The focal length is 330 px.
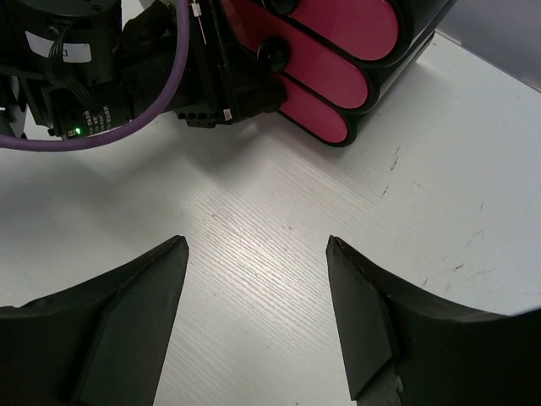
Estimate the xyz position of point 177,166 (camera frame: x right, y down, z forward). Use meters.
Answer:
(-0.098, -0.044, 0.349)

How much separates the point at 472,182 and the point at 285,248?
232 mm

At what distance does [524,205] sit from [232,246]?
1.082 ft

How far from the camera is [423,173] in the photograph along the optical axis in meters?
0.373

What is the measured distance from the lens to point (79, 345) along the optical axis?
0.067 m

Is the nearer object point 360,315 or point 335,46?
point 360,315

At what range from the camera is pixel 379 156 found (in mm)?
376

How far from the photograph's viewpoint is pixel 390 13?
0.217m

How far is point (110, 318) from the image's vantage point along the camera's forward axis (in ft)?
0.261

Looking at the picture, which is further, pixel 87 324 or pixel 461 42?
pixel 461 42

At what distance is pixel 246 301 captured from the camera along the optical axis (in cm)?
30.5

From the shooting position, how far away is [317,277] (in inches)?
12.55

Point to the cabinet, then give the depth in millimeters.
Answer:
(413,25), 227 millimeters

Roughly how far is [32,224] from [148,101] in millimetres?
176

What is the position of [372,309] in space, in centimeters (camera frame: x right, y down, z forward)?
(2.7, 2.7, 8.7)

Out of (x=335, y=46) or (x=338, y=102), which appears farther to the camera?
(x=338, y=102)

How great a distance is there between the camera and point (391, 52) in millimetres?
237

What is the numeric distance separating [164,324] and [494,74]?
1.687 ft
